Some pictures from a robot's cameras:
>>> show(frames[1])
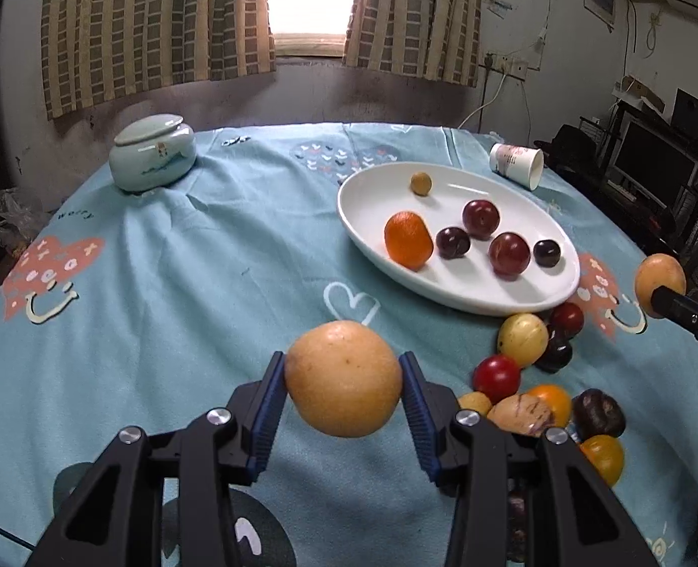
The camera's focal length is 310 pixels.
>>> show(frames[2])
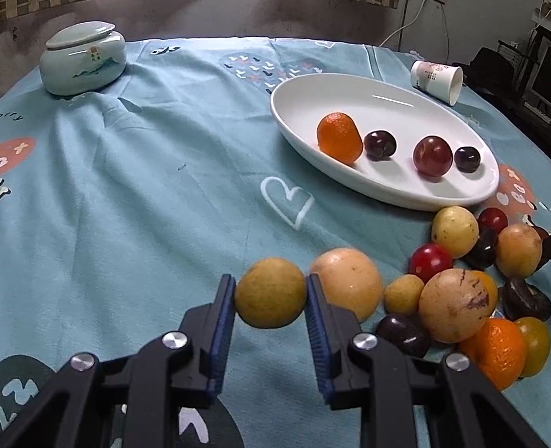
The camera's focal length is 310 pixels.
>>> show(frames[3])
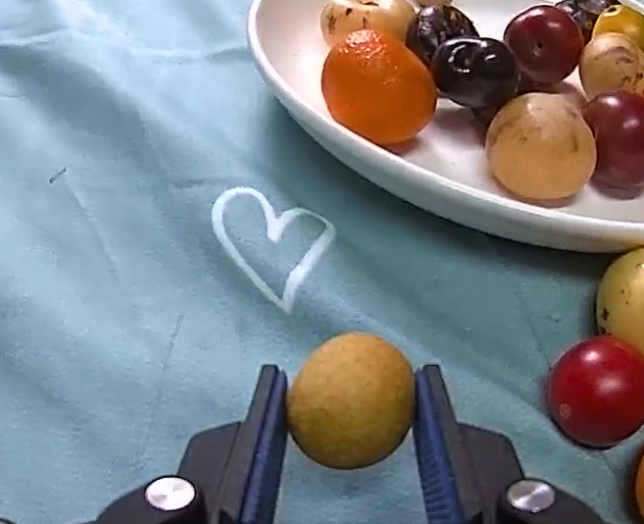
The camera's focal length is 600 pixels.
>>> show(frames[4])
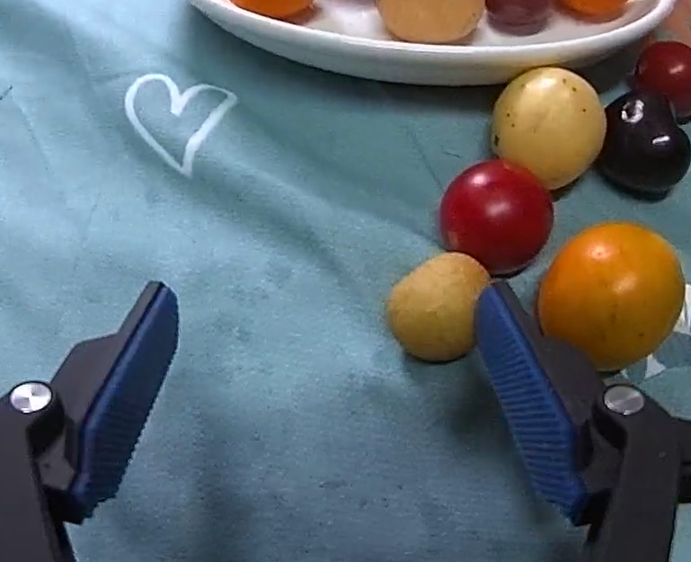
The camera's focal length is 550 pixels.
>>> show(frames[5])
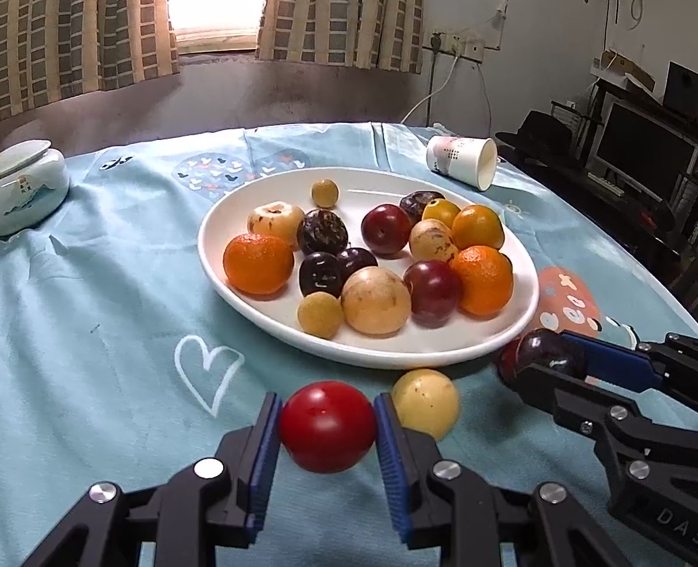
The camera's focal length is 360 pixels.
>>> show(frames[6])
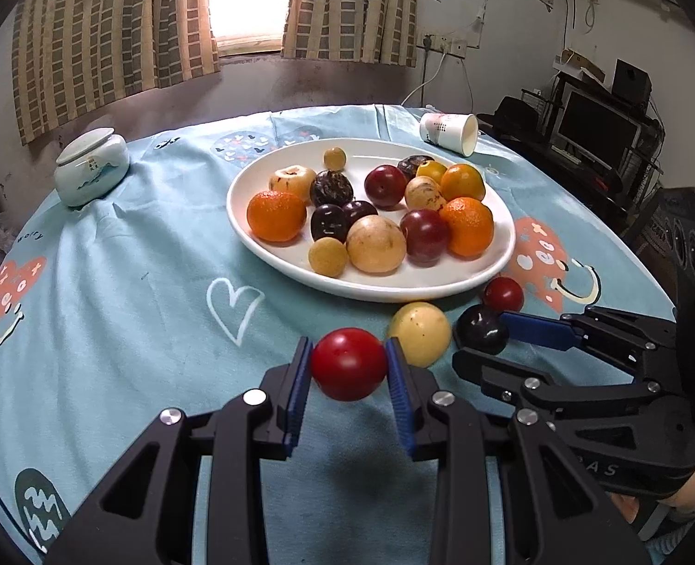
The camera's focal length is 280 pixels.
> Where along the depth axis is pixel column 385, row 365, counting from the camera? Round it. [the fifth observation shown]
Approximately 0.18m
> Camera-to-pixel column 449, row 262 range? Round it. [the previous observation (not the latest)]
Approximately 0.25m
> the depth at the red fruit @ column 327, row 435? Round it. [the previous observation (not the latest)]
Approximately 0.10m
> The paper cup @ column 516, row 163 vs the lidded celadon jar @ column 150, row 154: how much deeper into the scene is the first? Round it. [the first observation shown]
Approximately 0.11m
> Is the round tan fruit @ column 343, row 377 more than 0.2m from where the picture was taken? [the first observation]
No
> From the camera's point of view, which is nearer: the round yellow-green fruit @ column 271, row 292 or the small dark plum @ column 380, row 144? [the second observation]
The round yellow-green fruit
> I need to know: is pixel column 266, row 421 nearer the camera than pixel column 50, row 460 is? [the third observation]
Yes
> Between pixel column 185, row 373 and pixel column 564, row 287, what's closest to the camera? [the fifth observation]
Pixel column 185, row 373
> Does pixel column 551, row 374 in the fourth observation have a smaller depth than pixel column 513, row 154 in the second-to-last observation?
Yes
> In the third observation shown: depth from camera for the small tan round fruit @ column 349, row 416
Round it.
Approximately 0.11m
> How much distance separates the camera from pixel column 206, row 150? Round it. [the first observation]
Approximately 0.44m
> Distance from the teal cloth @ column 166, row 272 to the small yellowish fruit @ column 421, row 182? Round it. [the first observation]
Approximately 0.29m
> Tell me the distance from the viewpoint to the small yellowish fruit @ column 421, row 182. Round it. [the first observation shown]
Approximately 0.35m
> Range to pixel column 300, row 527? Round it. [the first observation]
Approximately 0.12m
